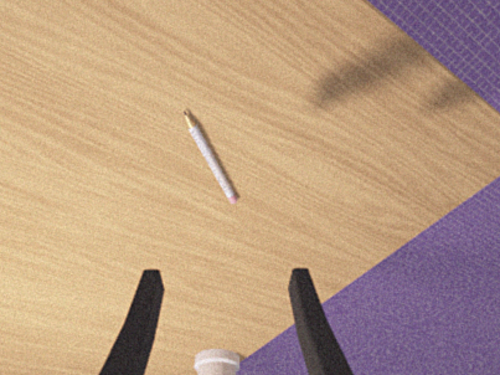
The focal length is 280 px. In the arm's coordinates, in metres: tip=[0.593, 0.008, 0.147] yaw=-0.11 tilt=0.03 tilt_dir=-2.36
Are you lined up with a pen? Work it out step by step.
Pen: pixel (210, 159)
Going straight down, the gripper lands at: (229, 148)
Error right in the picture ≈ -0.017 m
Error up in the picture ≈ -0.007 m
Picture right, in the arm's axes = (cos(yaw), sin(yaw)) = (cos(-0.11), sin(-0.11)) = (0.994, -0.110)
Picture up, in the arm's axes = (-sin(yaw), cos(yaw)) = (0.110, 0.994)
Move = error right × picture right + error up × picture up = -0.017 × (0.994, -0.110) + (-0.007) × (0.110, 0.994) = (-0.018, -0.005) m
New position = tip + move = (0.593, 0.008) + (-0.018, -0.005) = (0.575, 0.003) m
Length of the move = √((-0.018)² + (-0.005)²) = 0.019 m
Lined up (within 0.02 m)? 0.019 < 0.02, so yes
